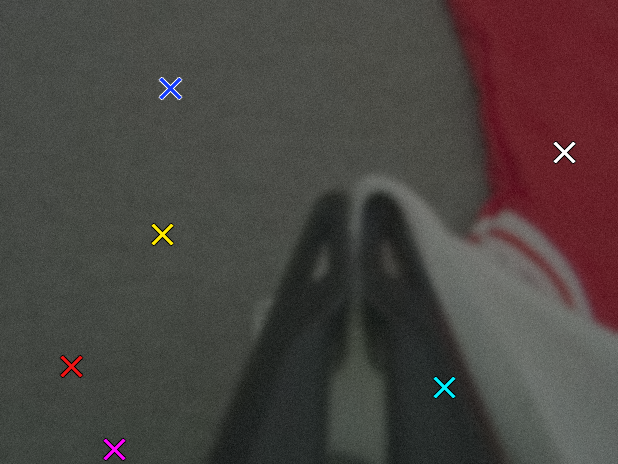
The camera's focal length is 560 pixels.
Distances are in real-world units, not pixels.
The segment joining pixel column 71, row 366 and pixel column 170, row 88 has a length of 3.8 inches.
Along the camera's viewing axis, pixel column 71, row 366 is 5.8 inches out.
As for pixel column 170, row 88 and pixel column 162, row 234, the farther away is pixel column 170, row 88.
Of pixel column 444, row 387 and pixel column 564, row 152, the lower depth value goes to pixel column 444, row 387.
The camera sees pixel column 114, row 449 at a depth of 5.5 inches.
